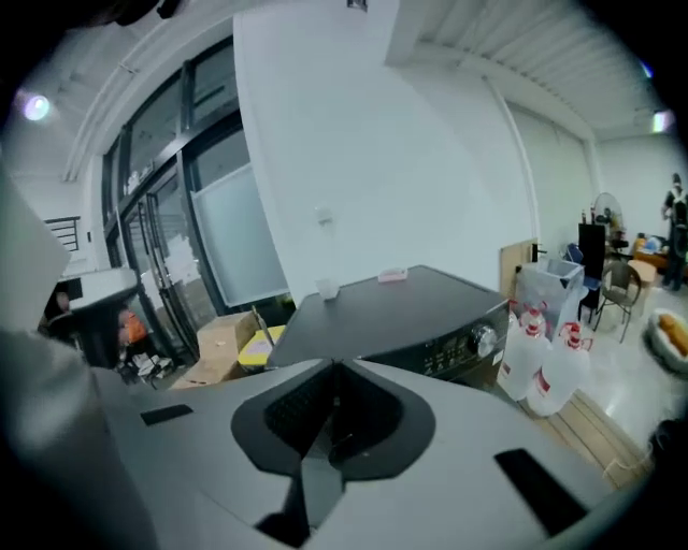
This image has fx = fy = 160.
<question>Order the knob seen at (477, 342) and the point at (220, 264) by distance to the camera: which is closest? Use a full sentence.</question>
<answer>Of the two, the knob seen at (477, 342) and the point at (220, 264), the one nearest the camera is the knob seen at (477, 342).</answer>
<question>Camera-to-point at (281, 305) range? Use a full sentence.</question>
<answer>Looking through the camera, the point at (281, 305) is about 147.6 centimetres away.</answer>
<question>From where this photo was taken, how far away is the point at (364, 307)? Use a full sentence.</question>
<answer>From where the picture was taken, the point at (364, 307) is about 46.8 centimetres away.</answer>
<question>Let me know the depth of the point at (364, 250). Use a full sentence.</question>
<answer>The z-distance from the camera to the point at (364, 250) is 100.2 centimetres.</answer>
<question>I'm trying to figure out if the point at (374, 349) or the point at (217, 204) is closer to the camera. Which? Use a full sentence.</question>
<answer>Between the point at (217, 204) and the point at (374, 349), the nearer to the camera turns out to be the point at (374, 349).</answer>
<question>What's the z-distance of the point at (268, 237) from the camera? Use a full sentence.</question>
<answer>The point at (268, 237) appears at a camera distance of 128.1 centimetres.</answer>
